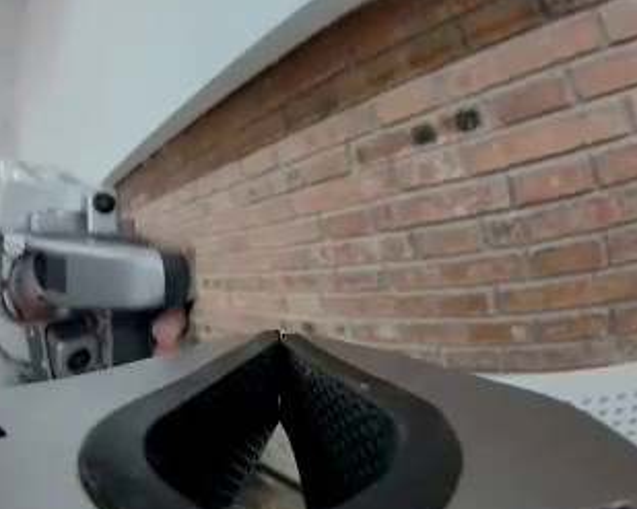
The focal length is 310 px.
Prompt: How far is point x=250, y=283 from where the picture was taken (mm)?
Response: About 906 mm from the camera.

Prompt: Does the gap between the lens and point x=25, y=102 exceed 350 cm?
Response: no

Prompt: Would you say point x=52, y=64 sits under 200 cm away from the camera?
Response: yes

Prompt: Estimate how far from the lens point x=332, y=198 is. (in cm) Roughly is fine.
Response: The depth is 63 cm.

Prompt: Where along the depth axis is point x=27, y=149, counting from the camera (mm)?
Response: About 1791 mm from the camera.

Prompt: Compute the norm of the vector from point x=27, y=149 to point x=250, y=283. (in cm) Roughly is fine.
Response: That's roughly 245 cm.

